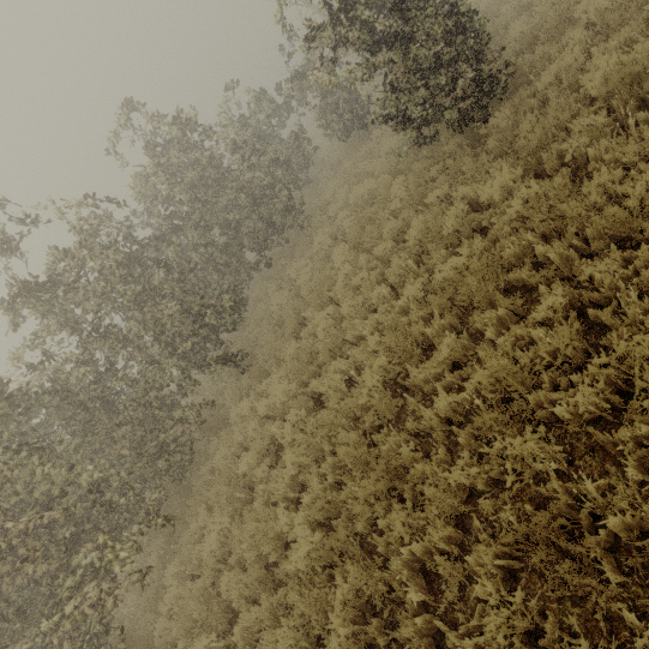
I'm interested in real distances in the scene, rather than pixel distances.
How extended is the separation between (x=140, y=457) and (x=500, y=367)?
8939mm

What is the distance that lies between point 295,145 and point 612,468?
16123 mm

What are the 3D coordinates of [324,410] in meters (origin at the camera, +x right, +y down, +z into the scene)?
(-0.02, 1.43, 6.42)

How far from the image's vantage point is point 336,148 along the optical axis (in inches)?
715

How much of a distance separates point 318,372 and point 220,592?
4.41 metres

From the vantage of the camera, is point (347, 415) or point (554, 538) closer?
point (554, 538)

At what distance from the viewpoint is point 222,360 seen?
367 inches

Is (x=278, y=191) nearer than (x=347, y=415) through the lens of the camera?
No

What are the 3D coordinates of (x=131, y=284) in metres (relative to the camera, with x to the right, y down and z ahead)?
(-4.62, -0.95, 8.89)

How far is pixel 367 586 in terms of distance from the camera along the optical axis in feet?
14.6

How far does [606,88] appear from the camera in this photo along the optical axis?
5.52m

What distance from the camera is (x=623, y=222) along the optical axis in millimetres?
4564

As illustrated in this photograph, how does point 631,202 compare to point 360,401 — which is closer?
point 631,202

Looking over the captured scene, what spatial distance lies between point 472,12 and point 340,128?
800cm

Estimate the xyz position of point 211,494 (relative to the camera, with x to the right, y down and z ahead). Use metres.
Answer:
(-2.40, 3.58, 8.04)

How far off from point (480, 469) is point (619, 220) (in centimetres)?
324

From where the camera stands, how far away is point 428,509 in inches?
169

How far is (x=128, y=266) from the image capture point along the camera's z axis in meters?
9.30

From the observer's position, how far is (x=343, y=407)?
21.4 feet

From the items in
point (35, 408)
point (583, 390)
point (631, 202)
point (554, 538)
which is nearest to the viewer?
point (554, 538)

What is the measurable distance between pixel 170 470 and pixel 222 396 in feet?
8.19

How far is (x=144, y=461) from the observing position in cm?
953

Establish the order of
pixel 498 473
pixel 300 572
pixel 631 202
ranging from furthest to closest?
1. pixel 300 572
2. pixel 631 202
3. pixel 498 473
